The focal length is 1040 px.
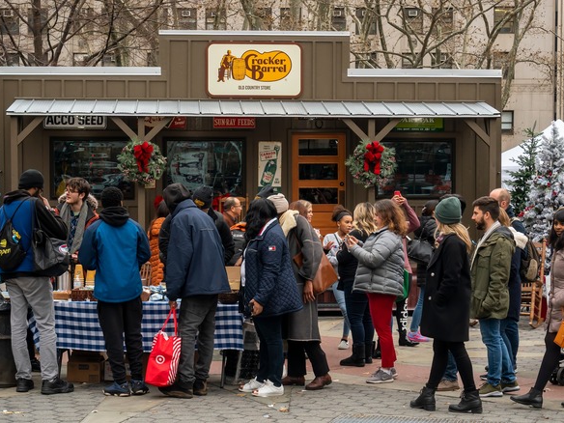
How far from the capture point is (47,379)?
30.2 feet

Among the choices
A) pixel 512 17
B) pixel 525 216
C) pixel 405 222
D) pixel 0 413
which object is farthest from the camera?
pixel 512 17

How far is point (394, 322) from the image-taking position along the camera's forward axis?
15567 millimetres

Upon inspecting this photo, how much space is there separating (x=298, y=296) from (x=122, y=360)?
1.67 metres

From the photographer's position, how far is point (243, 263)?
9.28m

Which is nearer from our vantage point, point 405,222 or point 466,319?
point 466,319

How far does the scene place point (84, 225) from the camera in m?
11.3

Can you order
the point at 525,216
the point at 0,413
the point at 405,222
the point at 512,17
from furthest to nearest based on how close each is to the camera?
the point at 512,17 → the point at 525,216 → the point at 405,222 → the point at 0,413

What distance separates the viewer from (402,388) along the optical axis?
32.1 feet

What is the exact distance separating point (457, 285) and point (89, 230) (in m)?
3.24

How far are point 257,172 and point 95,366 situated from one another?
10.2 metres

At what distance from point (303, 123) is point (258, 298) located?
11.1 meters

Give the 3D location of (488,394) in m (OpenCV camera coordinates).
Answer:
(1.85, 1.64, 9.37)

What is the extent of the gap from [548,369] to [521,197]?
421 inches

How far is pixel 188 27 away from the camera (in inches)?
1943

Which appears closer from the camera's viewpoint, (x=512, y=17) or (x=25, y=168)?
(x=25, y=168)

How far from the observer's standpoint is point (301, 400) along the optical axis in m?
9.20

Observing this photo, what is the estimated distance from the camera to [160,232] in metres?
9.52

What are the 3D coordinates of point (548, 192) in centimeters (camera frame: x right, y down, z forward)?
(438, -31, 1722)

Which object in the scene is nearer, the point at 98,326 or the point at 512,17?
the point at 98,326

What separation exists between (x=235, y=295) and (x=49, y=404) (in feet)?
6.68

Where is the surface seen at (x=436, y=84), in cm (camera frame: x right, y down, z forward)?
(282, -233, 1911)

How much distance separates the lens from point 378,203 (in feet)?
33.4
